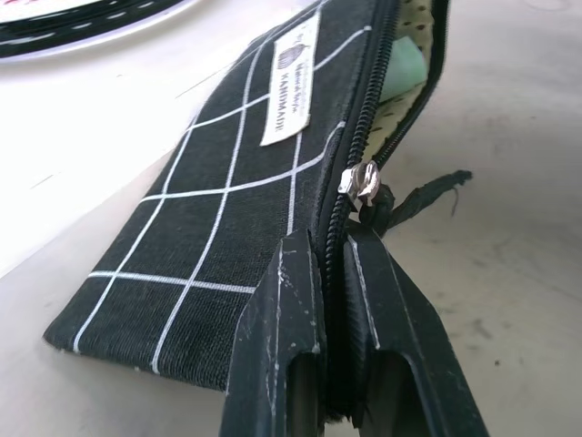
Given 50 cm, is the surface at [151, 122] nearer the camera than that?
Yes

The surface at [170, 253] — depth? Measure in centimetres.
14.3 cm

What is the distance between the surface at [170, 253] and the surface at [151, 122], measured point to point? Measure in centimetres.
11.7 cm

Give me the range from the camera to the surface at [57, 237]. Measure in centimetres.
16.7 cm

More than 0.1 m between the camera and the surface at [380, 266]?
No

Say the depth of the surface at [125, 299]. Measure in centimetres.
13.7 cm

